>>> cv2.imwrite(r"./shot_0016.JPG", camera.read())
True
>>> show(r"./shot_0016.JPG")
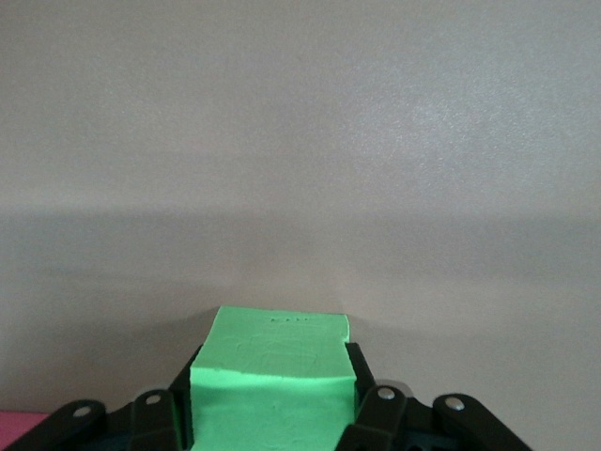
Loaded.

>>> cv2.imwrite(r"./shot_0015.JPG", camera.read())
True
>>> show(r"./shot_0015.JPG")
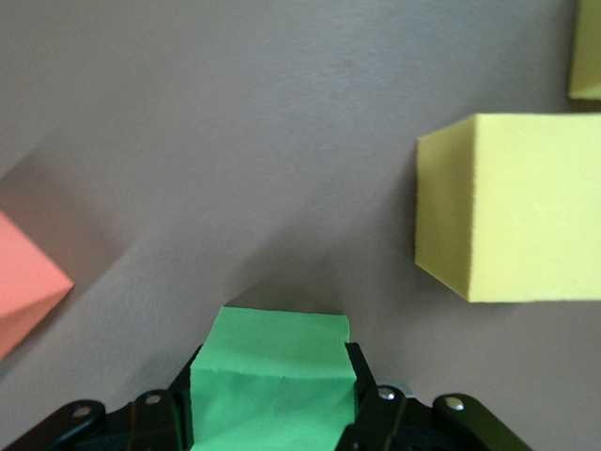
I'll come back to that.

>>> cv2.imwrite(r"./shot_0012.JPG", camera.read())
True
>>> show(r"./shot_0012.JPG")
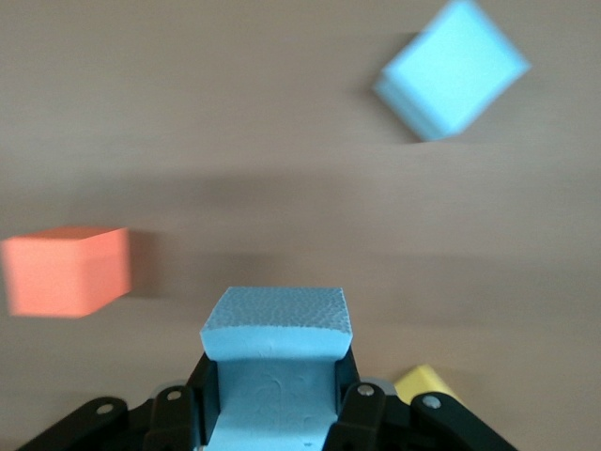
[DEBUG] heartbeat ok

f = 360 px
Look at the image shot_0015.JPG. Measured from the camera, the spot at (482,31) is 164 millimeters away.
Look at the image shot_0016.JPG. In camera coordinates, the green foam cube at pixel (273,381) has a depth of 119 millimeters.
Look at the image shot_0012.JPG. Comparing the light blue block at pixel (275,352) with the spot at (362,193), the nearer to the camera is the light blue block at pixel (275,352).
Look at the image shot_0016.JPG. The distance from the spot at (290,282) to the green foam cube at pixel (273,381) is 62 millimeters.
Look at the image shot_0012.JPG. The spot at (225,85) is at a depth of 301 millimeters.
